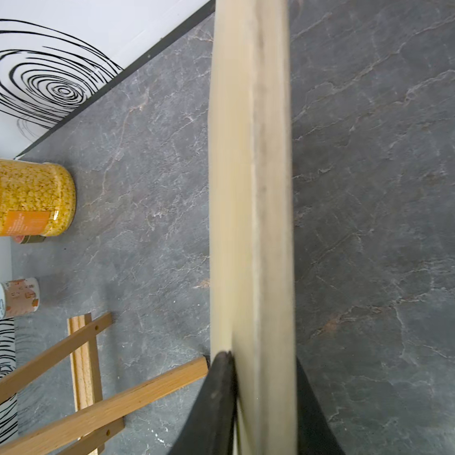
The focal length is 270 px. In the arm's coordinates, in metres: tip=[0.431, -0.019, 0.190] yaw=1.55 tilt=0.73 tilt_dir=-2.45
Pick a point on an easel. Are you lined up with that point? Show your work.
Easel: at (95, 421)
Spot straight below the gripper: (356, 282)
Gap right in the image: about -0.241 m
Gap up in the image: about -0.142 m
Image right, in the arm's axes = (cos(yaw), sin(yaw)) = (cos(1.55), sin(1.55)) = (0.021, 1.000)
Image up, in the arm's axes = (-sin(yaw), cos(yaw)) = (-1.000, 0.021)
Move = gap right * image right + gap up * image up = -0.241 * (0.021, 1.000) + (-0.142) * (-1.000, 0.021) = (0.137, -0.244) m
Target = tip + move = (0.431, -0.019) + (0.137, -0.244) = (0.568, -0.263) m
Length of the move = sqrt(0.137^2 + (-0.244)^2) = 0.280 m
Lined up (within 0.02 m)? 0.280 >= 0.02, so no
